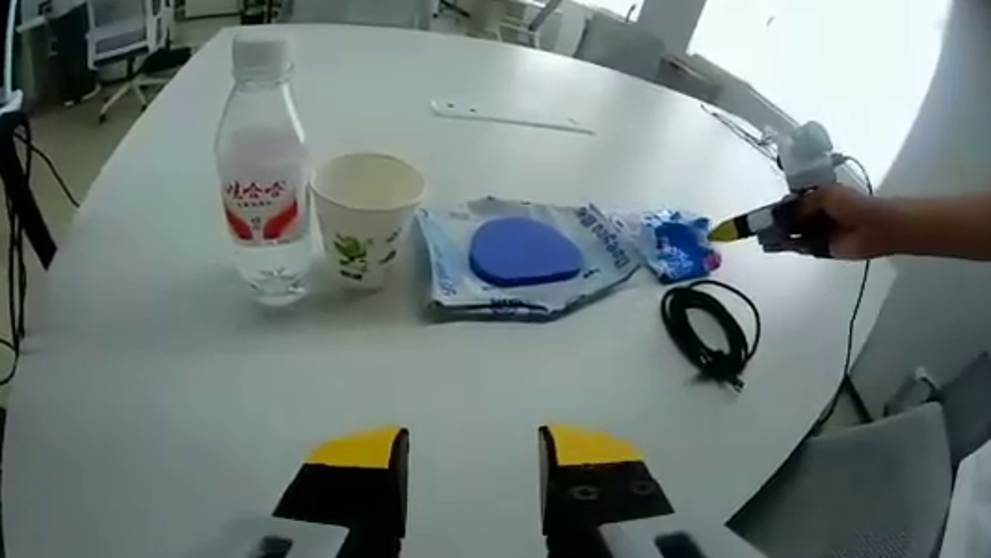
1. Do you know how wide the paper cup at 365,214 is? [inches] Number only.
2.3
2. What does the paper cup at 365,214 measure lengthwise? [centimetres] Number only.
9.6
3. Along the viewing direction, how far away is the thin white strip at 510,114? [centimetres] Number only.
60.3
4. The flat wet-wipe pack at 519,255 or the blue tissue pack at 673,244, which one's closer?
flat wet-wipe pack
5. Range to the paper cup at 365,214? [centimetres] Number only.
22.2
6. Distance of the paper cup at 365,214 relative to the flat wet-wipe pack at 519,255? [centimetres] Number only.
15.1
